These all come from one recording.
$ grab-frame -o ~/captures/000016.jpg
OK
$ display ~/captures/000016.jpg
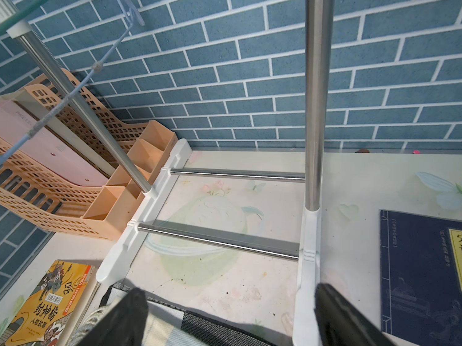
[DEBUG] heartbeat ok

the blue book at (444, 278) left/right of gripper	Right
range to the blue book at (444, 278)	29.3 centimetres
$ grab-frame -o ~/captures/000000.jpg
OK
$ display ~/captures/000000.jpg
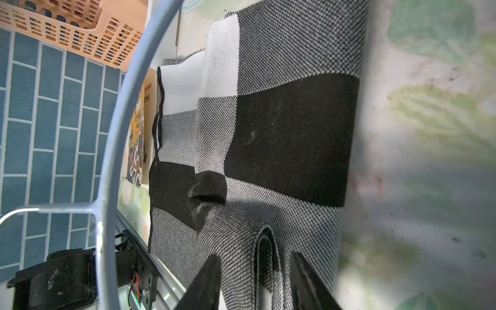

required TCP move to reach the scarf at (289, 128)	Right 2.8 centimetres, up 5.1 centimetres and forward 6.0 centimetres
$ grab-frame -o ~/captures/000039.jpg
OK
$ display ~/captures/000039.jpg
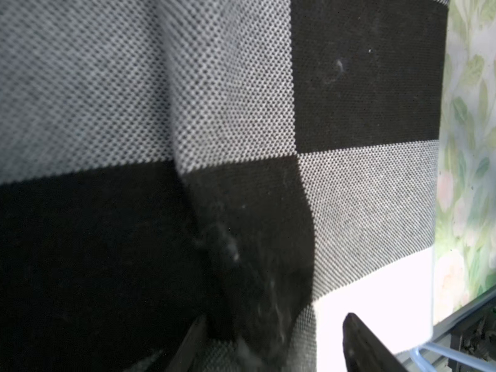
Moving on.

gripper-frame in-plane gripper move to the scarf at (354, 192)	Right 4.7 centimetres and up 3.6 centimetres
